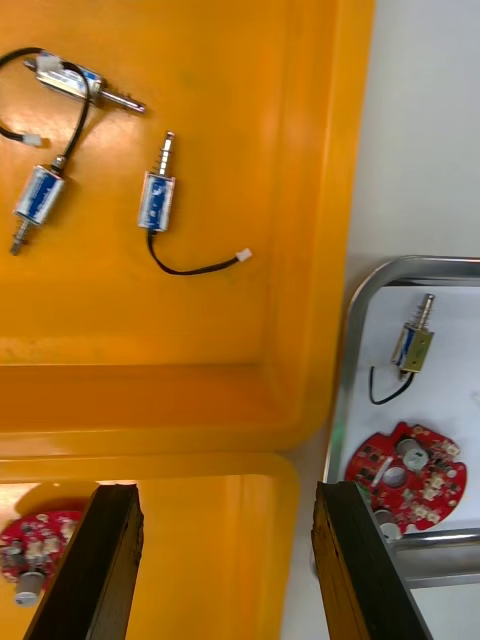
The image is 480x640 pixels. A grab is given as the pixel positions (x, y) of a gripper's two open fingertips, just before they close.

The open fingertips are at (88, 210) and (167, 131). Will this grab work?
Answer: No

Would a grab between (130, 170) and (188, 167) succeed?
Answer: Yes

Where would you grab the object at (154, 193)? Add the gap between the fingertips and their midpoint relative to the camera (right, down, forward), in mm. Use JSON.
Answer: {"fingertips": [[119, 211], [192, 207]], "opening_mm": 42, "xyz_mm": [-43, -58, 225]}

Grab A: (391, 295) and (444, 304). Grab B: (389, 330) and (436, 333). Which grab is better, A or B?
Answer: B

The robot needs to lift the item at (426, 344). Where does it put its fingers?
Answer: [[379, 337], [435, 344]]

